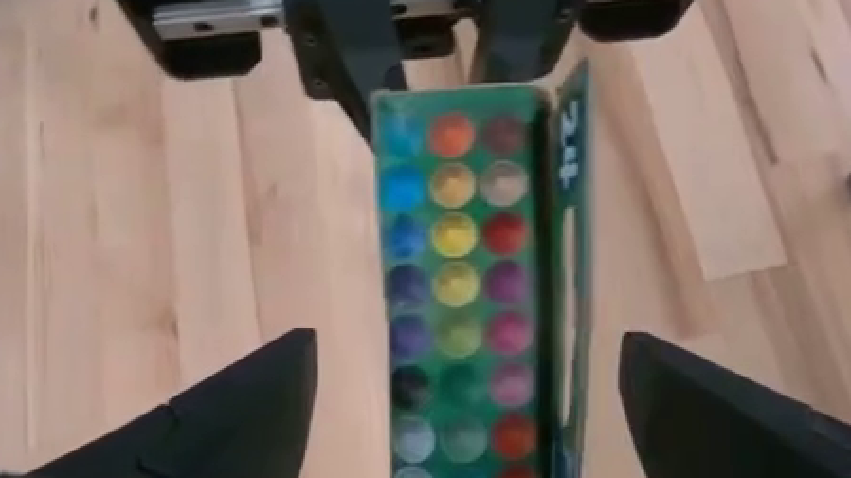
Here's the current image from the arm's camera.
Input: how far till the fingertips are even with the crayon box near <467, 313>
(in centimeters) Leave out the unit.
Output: 0.7
